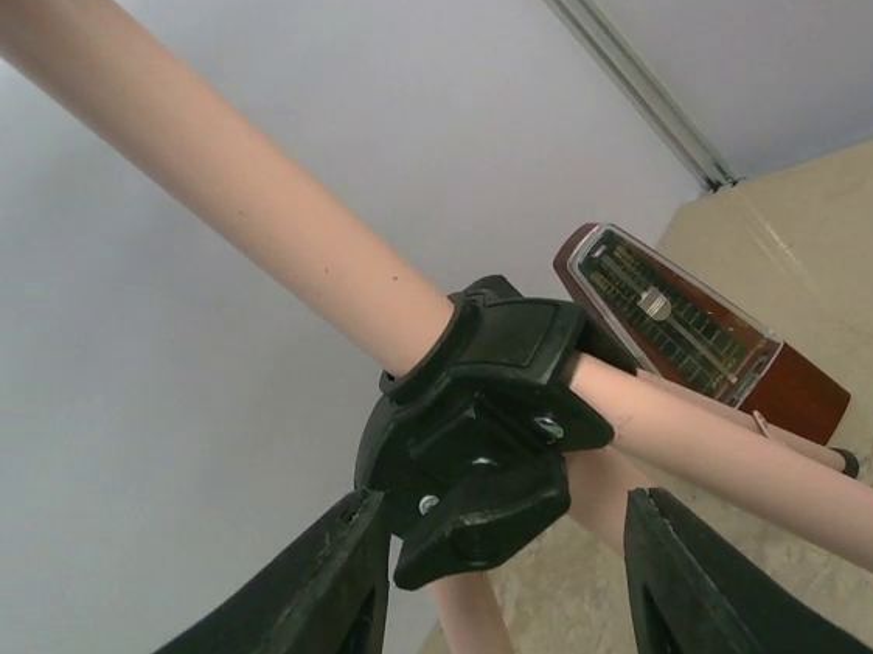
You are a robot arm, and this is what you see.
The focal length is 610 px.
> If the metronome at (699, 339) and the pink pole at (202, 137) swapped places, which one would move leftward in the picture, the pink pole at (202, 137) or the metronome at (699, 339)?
The metronome.
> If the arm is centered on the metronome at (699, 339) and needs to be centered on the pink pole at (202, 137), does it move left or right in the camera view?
Left.
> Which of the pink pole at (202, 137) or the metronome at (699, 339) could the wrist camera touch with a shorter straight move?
The pink pole.
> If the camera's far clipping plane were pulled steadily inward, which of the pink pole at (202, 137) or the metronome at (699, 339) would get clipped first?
The metronome.
